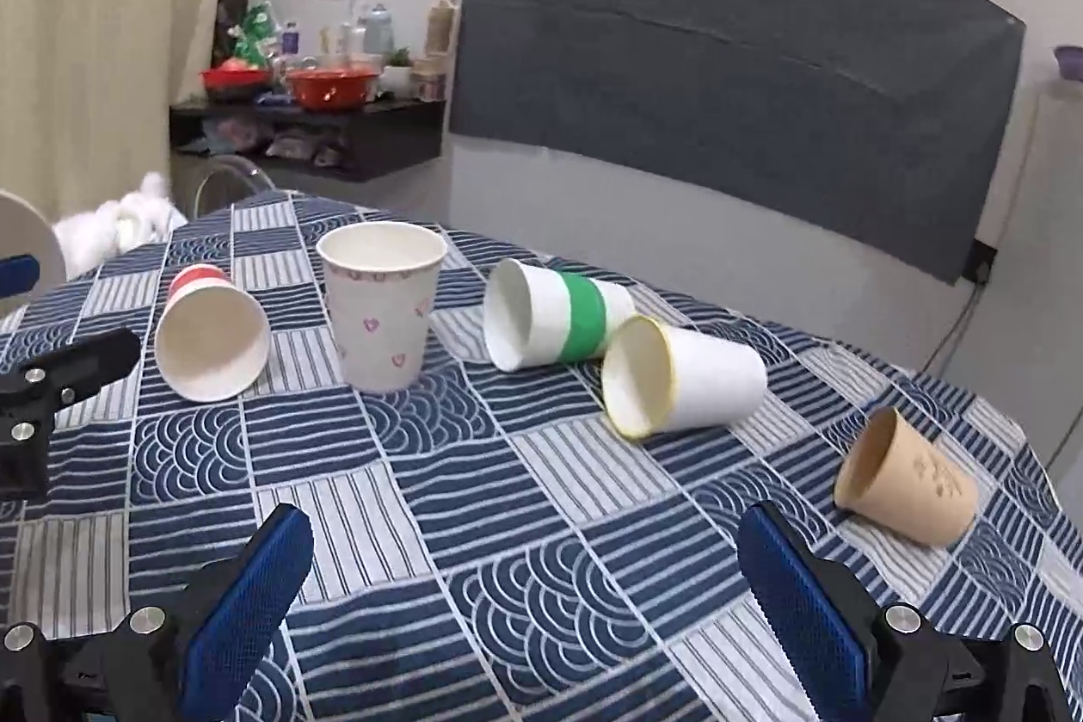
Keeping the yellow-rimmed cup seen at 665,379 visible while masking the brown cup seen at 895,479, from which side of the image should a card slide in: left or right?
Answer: Right.
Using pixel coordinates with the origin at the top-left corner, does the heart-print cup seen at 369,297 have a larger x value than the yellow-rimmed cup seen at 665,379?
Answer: No.
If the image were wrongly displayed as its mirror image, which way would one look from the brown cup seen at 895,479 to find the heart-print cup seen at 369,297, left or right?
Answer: Right.
